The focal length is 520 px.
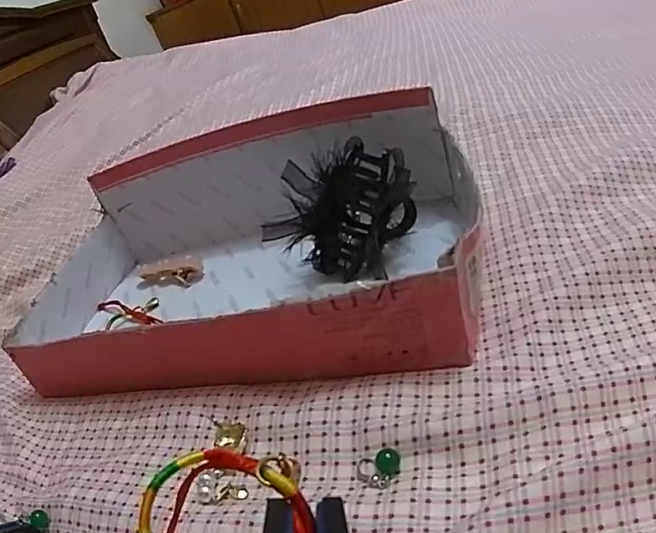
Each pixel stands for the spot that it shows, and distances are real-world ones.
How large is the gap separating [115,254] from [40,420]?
0.550 ft

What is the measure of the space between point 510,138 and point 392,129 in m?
0.128

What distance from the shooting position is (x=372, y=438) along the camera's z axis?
19.6 cm

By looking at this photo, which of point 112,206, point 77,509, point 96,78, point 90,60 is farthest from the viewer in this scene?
point 90,60

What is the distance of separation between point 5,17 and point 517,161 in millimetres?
1640

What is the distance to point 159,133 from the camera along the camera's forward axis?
2.551 feet

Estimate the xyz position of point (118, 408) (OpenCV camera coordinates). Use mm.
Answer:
(-115, 74, 255)

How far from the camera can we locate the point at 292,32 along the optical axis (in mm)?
1222

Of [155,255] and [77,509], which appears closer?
[77,509]

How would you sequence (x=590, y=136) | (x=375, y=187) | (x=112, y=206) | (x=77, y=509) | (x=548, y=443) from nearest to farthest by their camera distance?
(x=548, y=443)
(x=77, y=509)
(x=375, y=187)
(x=590, y=136)
(x=112, y=206)

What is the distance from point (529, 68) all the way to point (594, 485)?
1.700ft

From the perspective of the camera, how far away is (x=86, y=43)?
5.272 ft

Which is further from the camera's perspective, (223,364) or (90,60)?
(90,60)

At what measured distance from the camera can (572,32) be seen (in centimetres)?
64.9

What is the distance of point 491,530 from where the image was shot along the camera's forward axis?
0.140 meters

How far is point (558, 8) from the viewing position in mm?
803

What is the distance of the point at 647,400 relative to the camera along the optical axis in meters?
0.167

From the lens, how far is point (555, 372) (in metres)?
0.202

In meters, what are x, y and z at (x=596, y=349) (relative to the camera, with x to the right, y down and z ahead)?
(0.120, 0.031, 0.204)

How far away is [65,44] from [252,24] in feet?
2.985

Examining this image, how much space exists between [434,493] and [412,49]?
27.79 inches

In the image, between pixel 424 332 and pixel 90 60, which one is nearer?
pixel 424 332

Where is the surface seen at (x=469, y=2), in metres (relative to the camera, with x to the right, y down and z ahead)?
(0.303, -0.587, 0.984)
